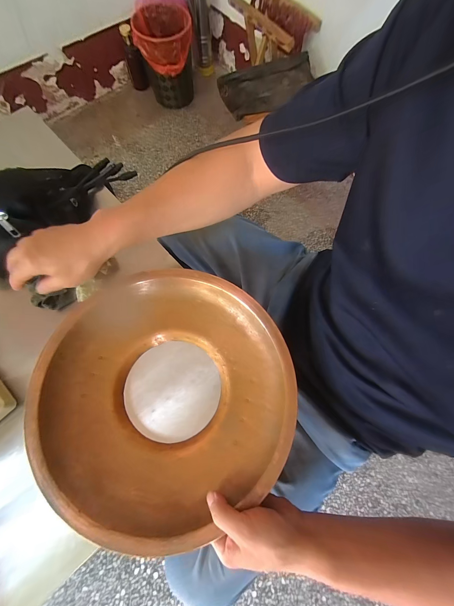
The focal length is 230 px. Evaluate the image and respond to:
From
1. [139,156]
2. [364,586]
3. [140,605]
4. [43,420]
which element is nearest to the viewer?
[364,586]

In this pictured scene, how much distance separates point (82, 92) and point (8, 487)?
158.7 cm

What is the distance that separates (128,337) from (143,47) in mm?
1289

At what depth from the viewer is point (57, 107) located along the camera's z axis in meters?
1.162

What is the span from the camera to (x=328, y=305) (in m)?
0.331

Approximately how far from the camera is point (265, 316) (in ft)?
1.083

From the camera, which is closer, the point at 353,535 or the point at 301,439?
the point at 353,535

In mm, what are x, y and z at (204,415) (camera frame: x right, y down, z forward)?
(-34, 174, 334)

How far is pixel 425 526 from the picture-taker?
24.3cm

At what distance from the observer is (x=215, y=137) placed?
1.169 m

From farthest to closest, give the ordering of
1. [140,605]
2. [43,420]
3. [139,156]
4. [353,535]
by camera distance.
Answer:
[139,156] → [140,605] → [43,420] → [353,535]

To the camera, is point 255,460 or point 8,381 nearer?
point 255,460

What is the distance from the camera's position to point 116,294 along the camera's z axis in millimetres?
347

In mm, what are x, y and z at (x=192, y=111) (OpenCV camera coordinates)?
(-165, -924, 1204)

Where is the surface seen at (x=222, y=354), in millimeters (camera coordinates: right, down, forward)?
(-7, 83, 349)

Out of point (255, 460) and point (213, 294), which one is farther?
point (213, 294)

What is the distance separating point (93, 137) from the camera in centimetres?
129.2

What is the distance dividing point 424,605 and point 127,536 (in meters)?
0.307

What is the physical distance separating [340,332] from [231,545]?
28.1cm

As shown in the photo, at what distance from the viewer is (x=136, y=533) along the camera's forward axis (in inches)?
9.61

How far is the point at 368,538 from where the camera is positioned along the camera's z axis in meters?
0.232

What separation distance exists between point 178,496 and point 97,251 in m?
0.330

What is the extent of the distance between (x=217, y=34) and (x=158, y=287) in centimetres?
151.2
